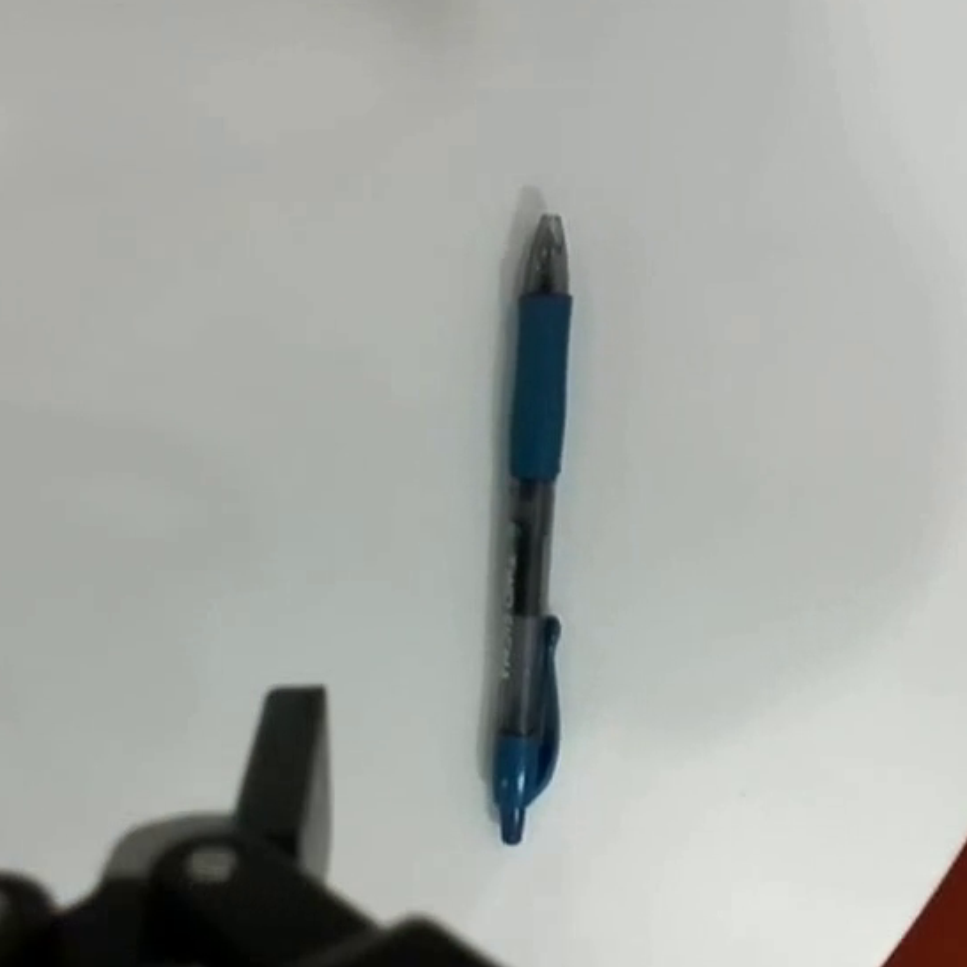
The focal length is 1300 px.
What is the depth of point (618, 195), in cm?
27.3
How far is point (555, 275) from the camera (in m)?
0.27
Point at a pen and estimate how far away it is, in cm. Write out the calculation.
Location: (526, 755)
Edges: (521, 837), (553, 216)
Apparent size = √((553 - 521)² + (837 - 216)²) = 622 px
Actual size ≈ 14.2 cm
Distance = focal length × actual size / apparent size = 1300 × 14.2 / 622 = 29.7 cm
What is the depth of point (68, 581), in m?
0.29
